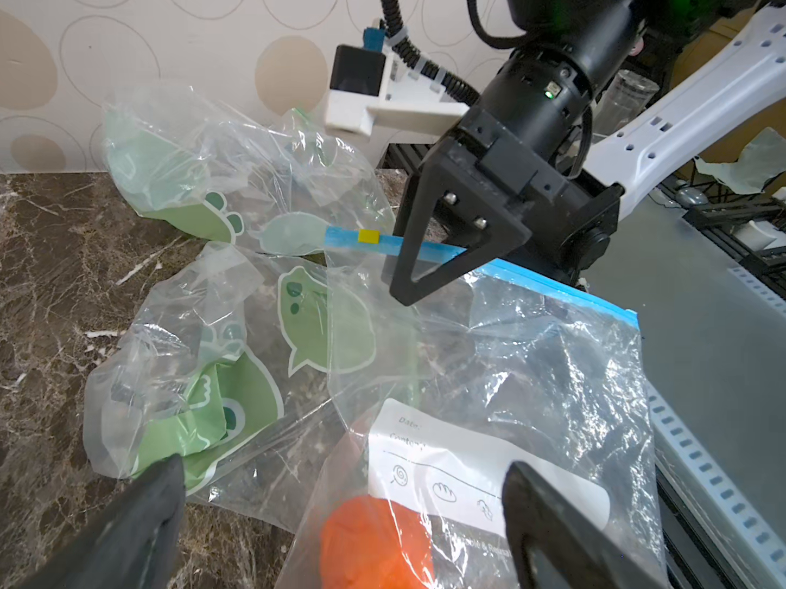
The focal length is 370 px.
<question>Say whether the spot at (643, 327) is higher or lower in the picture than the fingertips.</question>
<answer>higher</answer>
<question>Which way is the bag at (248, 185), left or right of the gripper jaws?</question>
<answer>left</answer>
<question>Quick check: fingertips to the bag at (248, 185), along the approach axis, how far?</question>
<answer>31.5 centimetres</answer>
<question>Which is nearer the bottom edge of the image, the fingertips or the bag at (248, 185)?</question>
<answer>the fingertips</answer>
